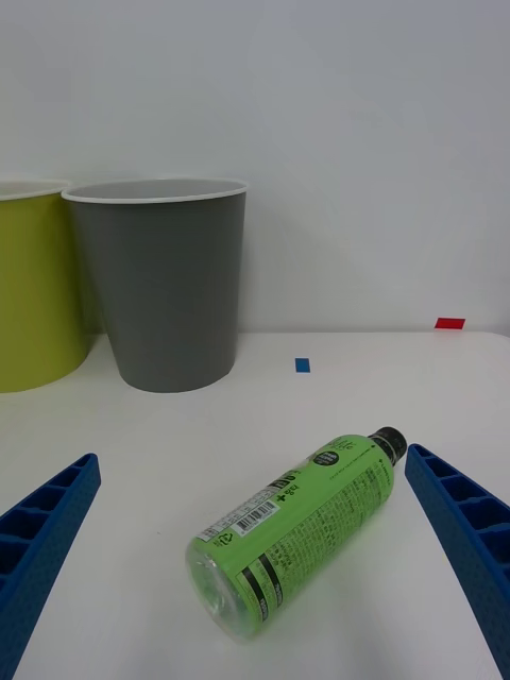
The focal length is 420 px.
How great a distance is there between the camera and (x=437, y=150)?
0.544 m

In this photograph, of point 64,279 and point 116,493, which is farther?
point 64,279

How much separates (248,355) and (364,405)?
185mm

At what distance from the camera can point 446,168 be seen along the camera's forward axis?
55.4cm

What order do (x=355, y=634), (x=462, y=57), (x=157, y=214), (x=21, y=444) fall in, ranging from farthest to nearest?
(x=462, y=57), (x=21, y=444), (x=157, y=214), (x=355, y=634)

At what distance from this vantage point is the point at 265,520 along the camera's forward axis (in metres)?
0.265

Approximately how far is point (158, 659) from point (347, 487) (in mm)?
160

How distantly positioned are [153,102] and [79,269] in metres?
0.232

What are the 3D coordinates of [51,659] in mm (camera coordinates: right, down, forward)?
(-121, 192, 251)

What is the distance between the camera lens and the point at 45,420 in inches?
18.24

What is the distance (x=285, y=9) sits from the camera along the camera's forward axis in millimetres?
476

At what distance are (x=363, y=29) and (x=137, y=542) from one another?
1.938 feet

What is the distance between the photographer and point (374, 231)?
59.5 cm

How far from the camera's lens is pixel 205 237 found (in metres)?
0.426

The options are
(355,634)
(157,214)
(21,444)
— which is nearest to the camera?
(355,634)

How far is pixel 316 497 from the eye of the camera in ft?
0.932

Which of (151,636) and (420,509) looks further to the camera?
(420,509)

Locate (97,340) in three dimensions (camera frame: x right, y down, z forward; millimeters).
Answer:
(-236, -4, 643)

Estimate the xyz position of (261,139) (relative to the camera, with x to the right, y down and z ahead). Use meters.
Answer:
(0.015, -0.265, 0.541)

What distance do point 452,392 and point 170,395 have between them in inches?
13.41

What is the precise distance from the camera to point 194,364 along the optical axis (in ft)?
1.640

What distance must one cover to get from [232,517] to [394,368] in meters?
0.361

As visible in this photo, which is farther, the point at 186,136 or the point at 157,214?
the point at 186,136
